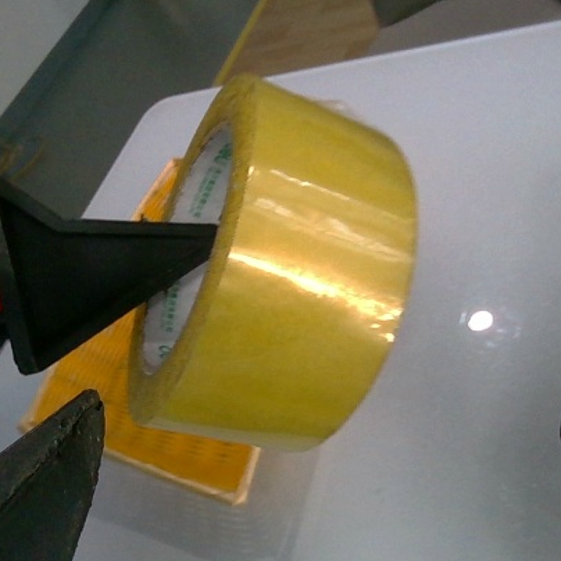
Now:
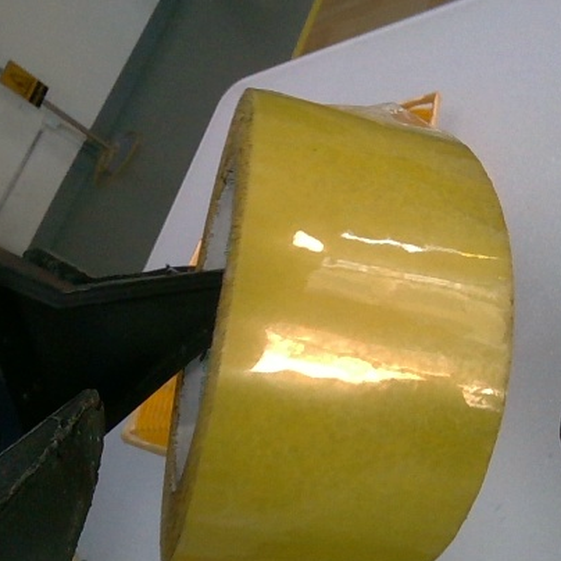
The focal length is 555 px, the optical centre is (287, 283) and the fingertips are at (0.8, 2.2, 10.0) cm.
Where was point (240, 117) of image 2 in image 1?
[232, 94]
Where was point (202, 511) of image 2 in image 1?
[201, 361]
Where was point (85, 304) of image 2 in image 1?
[80, 232]
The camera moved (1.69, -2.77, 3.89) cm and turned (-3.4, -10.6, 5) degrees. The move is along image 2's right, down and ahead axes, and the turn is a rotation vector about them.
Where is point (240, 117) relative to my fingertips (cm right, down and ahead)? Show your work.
Match in image 1: (232, 94)
Lens distortion: small
Corrected for the turn = (232, 94) rotated by (3.4, 10.6, -5) degrees = (317, 58)
Shift in x = 317 - 240 = 77 px
Pixels from centre = 317 - 287 = 30 px
Depth = (focal length × move right - pixels from centre × move ahead) / shift = (555 × 1.69 - 30 × 3.89) / 77 = (937.95 - 116.7) / 77 = 821.25 / 77 = 10.7 cm
Right of the camera = (x - centre x) × depth / focal length = (240 - 287) × 10.7 / 555 = -0.9 cm
Down from the camera = (y - centre y) × depth / focal length = (117 - 283) × 10.7 / 555 = -3.2 cm
Offset = (right, down, depth) - fingertips = (-0.9, -3.2, 10.7) - (0.8, 2.2, 10.0) = (-1.7, -5.4, 0.7) cm
Between the fingers? no
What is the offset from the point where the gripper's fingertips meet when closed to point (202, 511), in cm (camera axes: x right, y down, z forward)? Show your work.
Match in image 1: (201, 361)
Lens distortion: small
Corrected for the turn = (201, 361) rotated by (3.4, 10.6, -5) degrees = (310, 330)
Shift in y = 330 - 511 = -181 px
Pixels from centre = 330 - 283 = 47 px
Depth = (focal length × move down - pixels from centre × move ahead) / shift = (555 × (-2.77) - 47 × 3.89) / (-181) = (-1537.35 - 182.83) / (-181) = -1720.18 / (-181) = 9.5 cm
Right of the camera = (x - centre x) × depth / focal length = (202 - 287) × 9.5 / 555 = -1.5 cm
Down from the camera = (y - centre y) × depth / focal length = (511 - 283) × 9.5 / 555 = 3.9 cm
Offset = (right, down, depth) - fingertips = (-1.5, 3.9, 9.5) - (0.8, 2.2, 10.0) = (-2.3, 1.7, -0.5) cm
Between the fingers? maybe
